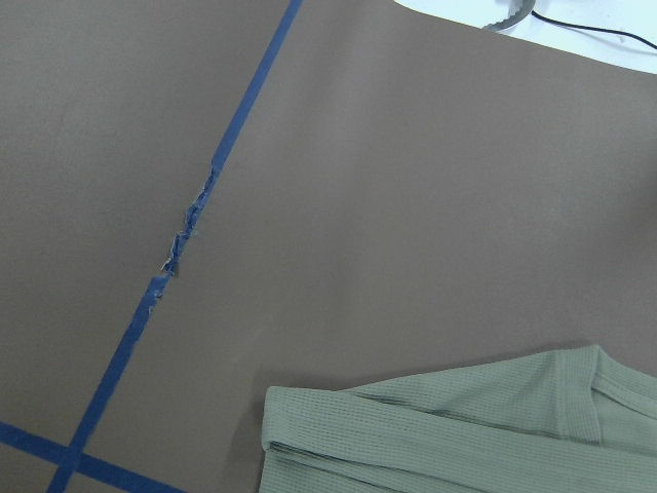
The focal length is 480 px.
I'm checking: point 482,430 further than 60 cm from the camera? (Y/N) N
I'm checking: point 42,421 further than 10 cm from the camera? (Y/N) Y
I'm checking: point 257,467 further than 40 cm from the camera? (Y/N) N
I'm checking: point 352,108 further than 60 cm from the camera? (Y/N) N
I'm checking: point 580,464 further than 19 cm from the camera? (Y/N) Y
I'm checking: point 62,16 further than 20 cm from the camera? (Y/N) Y
